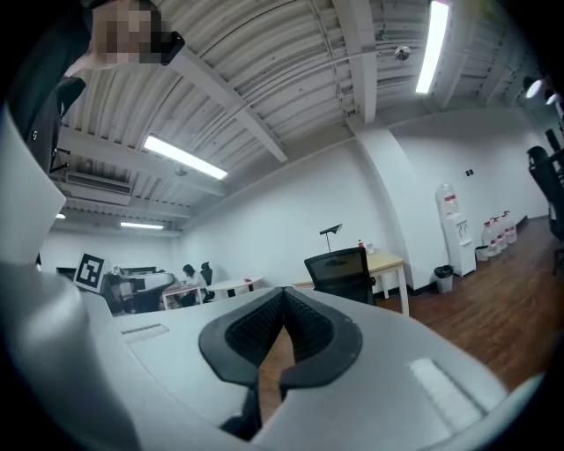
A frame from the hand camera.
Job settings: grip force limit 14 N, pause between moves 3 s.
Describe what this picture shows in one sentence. A wide-angle view from a gripper with black fingers shows an office-like room with white walls, a wooden floor, desks, chairs and a water dispenser.
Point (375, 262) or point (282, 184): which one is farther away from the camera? point (282, 184)
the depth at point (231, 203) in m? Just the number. 3.21
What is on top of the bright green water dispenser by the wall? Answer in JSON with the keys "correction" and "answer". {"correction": "The water dispenser is white, not bright green.", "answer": "A large water bottle is on top of it."}
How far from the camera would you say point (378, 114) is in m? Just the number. 1.79
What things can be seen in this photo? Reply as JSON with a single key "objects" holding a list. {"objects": ["black gripper fingers", "desk", "office chair", "desk lamp", "water dispenser", "water bottles", "trash bin", "ceiling lights", "black and white square marker"]}
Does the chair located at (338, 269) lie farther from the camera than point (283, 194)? No.
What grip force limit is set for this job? 14 N
